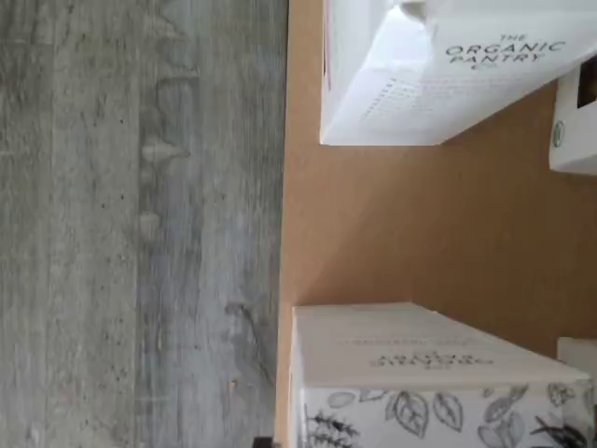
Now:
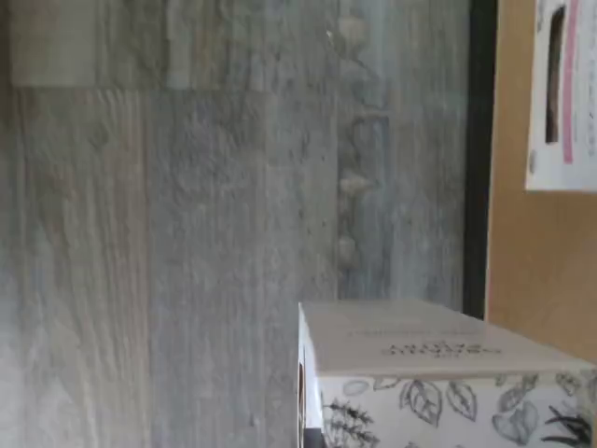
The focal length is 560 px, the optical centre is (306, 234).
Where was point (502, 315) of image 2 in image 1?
[298, 285]
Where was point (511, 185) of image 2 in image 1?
[306, 136]
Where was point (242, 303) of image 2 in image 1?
[19, 290]
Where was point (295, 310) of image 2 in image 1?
[85, 298]
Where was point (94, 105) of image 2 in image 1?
out of view
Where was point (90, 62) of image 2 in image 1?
out of view
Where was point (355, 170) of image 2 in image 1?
[161, 136]
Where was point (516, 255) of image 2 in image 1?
[312, 215]
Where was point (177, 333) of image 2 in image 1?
out of view
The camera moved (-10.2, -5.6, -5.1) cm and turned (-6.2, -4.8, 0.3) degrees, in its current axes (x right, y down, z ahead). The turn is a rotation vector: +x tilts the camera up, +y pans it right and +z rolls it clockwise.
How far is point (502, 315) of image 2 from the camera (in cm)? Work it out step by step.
In image 1: (298, 285)
Lens distortion: small
Corrected for the turn = (298, 285) rotated by (6.2, 4.8, -0.3) degrees = (345, 224)
Shift in x = 345 - 502 = -157 px
Pixels from centre = 345 - 306 = 39 px
Depth = (focal length * move right - pixels from centre * move ahead) / shift = (560 * (-10.2) - 39 * (-5.1)) / (-157) = (-5712 - (-198.9)) / (-157) = -5513.1 / (-157) = 35.1 cm
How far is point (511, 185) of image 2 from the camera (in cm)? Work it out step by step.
In image 1: (306, 136)
Lens distortion: small
Corrected for the turn = (306, 136) rotated by (6.2, 4.8, -0.3) degrees = (353, 71)
Shift in x = 353 - 511 = -158 px
Pixels from centre = 353 - 306 = 47 px
Depth = (focal length * move right - pixels from centre * move ahead) / shift = (560 * (-10.2) - 47 * (-5.1)) / (-158) = (-5712 - (-239.7)) / (-158) = -5472.3 / (-158) = 34.6 cm
